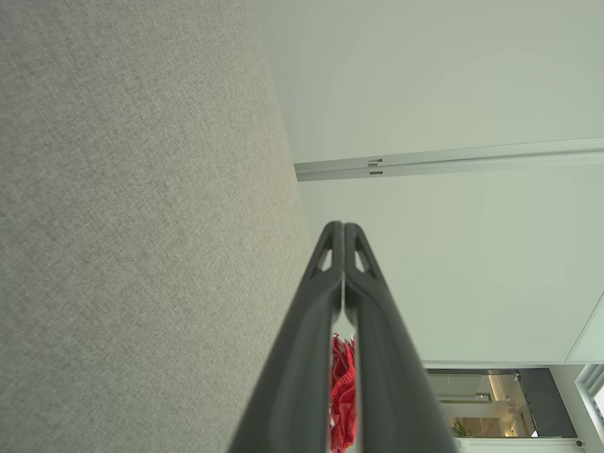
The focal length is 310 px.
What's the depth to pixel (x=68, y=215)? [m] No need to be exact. 0.14 meters.
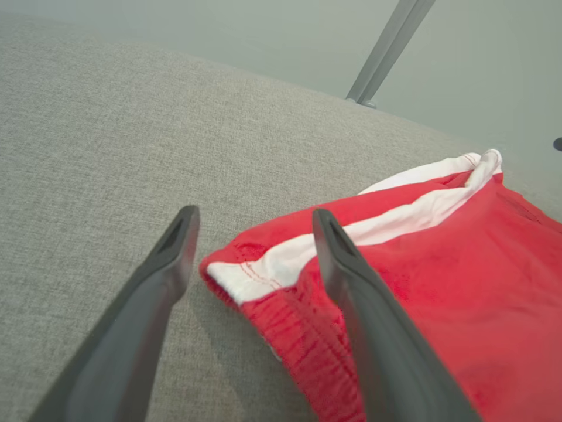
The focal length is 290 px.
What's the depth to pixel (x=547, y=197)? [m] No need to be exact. 0.34 meters.
